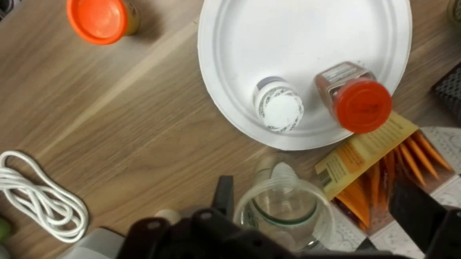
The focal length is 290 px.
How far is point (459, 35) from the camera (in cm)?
31.5
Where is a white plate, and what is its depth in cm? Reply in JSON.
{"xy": [283, 38], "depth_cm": 31.8}
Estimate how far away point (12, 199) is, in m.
0.389
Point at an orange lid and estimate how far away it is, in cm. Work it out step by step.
Location: (362, 102)
Edge pixels: (337, 93), (387, 118)
Size in pixels = √((387 − 337)² + (118 − 93)²) = 56 px
Real size ≈ 4.5 cm
Distance from the camera = focal length × real size ÷ size in pixels = 290 × 4.5 ÷ 56 = 23.3 cm
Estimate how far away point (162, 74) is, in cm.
33.4
